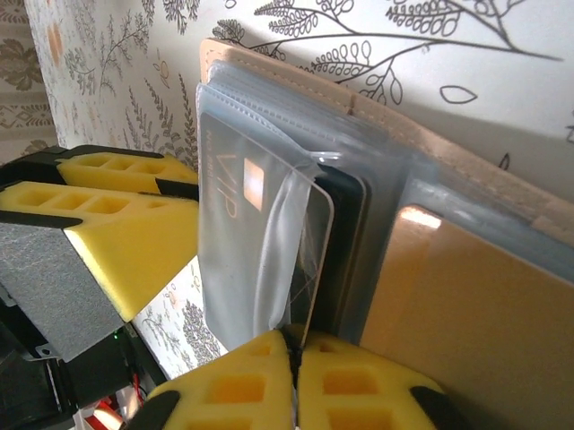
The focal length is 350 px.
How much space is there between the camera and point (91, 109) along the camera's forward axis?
289 mm

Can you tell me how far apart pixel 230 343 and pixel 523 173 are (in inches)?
4.15

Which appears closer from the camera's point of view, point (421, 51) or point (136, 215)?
point (421, 51)

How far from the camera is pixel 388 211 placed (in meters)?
0.068

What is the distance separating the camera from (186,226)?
0.383 feet

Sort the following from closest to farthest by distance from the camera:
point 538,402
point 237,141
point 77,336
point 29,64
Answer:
1. point 538,402
2. point 237,141
3. point 77,336
4. point 29,64

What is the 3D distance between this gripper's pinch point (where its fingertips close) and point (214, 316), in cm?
4.6

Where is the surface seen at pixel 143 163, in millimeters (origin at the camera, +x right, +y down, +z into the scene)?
(-60, -21, 143)

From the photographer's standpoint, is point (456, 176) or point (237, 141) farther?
point (237, 141)

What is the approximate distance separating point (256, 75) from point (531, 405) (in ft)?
0.291

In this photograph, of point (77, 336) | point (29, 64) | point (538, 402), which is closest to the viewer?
point (538, 402)

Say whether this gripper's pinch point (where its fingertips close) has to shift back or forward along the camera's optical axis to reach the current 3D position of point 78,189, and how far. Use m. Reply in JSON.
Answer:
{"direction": "forward", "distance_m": 0.024}

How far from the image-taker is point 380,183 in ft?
0.221

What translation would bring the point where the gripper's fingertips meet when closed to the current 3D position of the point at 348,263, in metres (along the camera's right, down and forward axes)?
(0.011, -0.025, -0.019)

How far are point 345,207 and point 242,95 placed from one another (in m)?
0.041

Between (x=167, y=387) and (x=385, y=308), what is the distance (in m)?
0.044

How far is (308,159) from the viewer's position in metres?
0.073

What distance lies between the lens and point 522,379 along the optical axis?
54 millimetres

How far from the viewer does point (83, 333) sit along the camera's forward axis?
0.114 meters

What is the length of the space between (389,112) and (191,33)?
0.093 m

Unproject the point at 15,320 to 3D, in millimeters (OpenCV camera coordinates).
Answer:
(-97, 37, 122)

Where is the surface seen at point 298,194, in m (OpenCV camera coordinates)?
(0.002, -0.004, 0.073)

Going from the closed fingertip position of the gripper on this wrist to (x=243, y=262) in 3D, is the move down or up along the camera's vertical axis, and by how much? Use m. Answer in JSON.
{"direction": "up", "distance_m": 0.022}

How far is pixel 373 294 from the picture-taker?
71 millimetres

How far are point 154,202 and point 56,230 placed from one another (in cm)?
2.9

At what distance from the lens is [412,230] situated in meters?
0.060

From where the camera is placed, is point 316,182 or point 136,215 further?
point 136,215
